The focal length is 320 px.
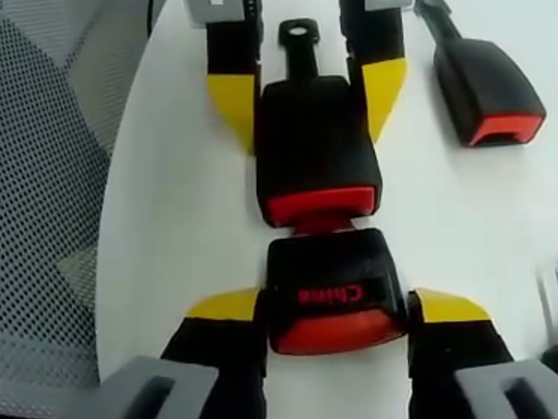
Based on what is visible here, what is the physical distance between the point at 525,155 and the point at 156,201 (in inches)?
8.80

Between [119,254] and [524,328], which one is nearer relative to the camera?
[524,328]

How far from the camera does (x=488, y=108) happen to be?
0.448ft

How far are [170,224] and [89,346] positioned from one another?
0.092 m

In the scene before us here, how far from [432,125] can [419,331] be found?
0.429 feet

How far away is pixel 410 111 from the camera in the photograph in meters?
0.174

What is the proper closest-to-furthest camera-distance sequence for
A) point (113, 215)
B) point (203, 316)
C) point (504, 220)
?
1. point (203, 316)
2. point (504, 220)
3. point (113, 215)

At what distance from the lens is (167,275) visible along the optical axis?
0.151 meters

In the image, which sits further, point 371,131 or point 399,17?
point 371,131

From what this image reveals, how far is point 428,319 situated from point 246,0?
0.441 feet

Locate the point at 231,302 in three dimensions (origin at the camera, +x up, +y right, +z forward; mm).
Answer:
(-32, -17, 105)

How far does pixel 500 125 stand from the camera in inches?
5.44

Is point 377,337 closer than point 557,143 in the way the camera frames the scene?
Yes

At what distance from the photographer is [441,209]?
0.149 meters

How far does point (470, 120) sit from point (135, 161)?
0.195 metres

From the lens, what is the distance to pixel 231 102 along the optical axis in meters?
0.138

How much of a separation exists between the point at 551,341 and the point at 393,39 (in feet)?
0.577

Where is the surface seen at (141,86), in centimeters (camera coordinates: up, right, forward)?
(8.5, -10.4, 20.6)

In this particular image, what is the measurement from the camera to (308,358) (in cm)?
13.0

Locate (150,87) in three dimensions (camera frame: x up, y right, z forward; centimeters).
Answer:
(8.2, -9.5, 20.4)

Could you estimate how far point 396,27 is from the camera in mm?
116

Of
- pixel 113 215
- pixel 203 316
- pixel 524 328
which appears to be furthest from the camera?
pixel 113 215

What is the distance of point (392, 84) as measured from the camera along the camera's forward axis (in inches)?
5.28
